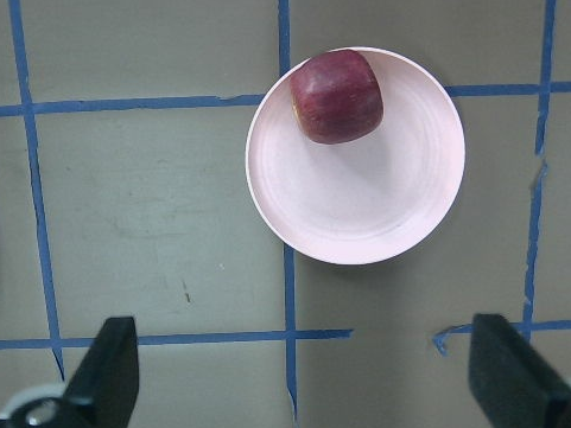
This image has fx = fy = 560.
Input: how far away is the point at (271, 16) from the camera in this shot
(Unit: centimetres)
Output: 49.4 centimetres from the camera.
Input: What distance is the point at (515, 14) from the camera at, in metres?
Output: Looks like 0.504 metres.
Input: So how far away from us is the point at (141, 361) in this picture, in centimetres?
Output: I'd say 57.1 centimetres.
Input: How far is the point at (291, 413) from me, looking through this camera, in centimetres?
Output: It's about 59.3 centimetres away.
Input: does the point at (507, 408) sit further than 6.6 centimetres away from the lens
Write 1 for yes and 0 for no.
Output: 1
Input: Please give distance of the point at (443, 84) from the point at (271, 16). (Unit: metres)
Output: My estimate is 0.171 metres.
